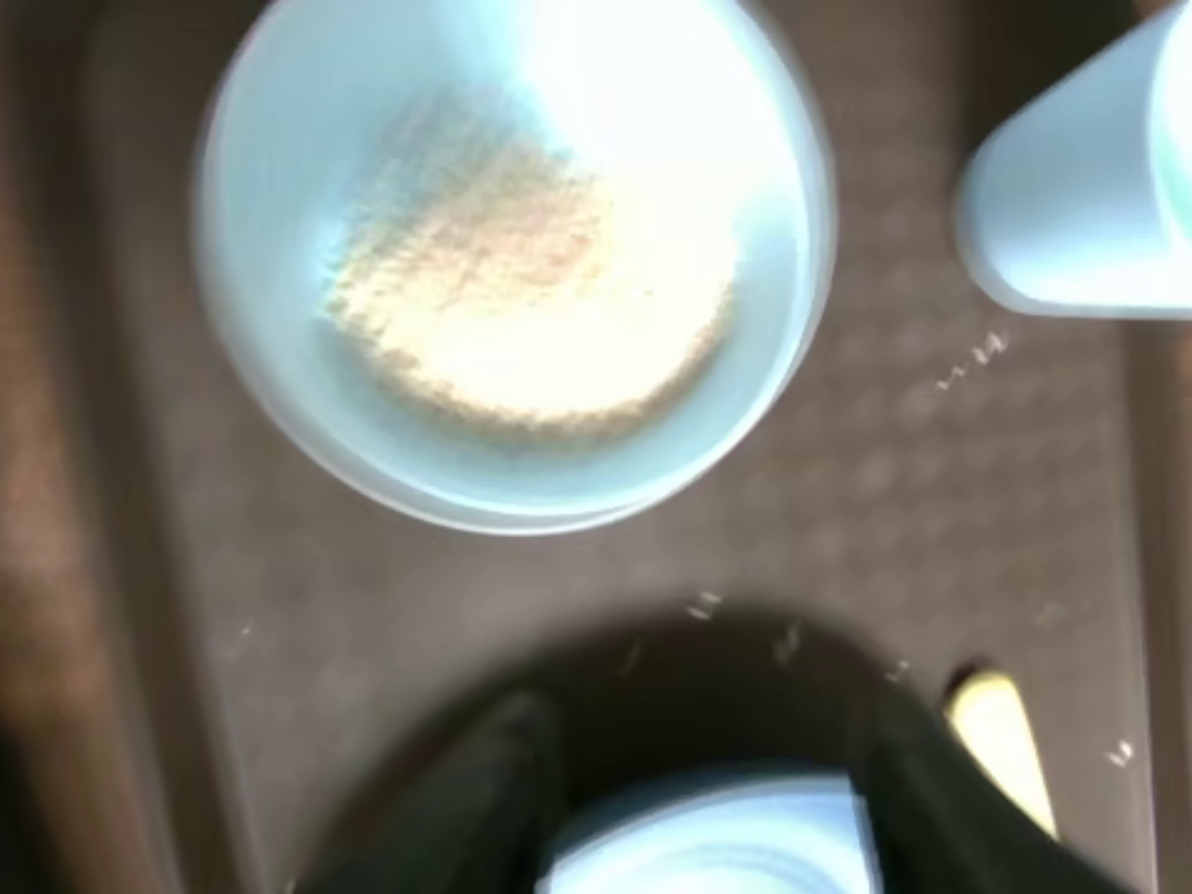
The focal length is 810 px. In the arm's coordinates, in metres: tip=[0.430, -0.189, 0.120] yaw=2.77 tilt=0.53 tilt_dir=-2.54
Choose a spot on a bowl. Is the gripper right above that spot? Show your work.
Bowl: pixel (656, 85)
Spot straight below the gripper: (545, 565)
Offset right in the picture: about 0.021 m
Offset up in the picture: about 0.117 m
Picture right, in the arm's axes = (cos(yaw), sin(yaw)) = (cos(2.77), sin(2.77)) = (-0.932, 0.363)
Picture up, in the arm's axes = (-sin(yaw), cos(yaw)) = (-0.363, -0.932)
Move = offset right * picture right + offset up * picture up = 0.021 * (-0.932, 0.363) + 0.117 * (-0.363, -0.932) = (-0.062, -0.101) m
Target = tip + move = (0.430, -0.189) + (-0.062, -0.101) = (0.368, -0.290) m
Length of the move = sqrt((-0.062)^2 + (-0.101)^2) = 0.119 m
Lined up (within 0.02 m)? 0.119 >= 0.02, so no
